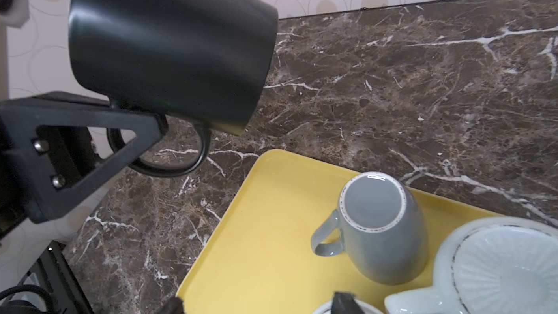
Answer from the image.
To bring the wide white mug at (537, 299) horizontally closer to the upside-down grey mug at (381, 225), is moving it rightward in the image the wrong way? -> yes
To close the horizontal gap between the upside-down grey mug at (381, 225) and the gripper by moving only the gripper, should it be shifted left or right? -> right
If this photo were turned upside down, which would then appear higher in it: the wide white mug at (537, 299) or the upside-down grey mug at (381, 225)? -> the wide white mug
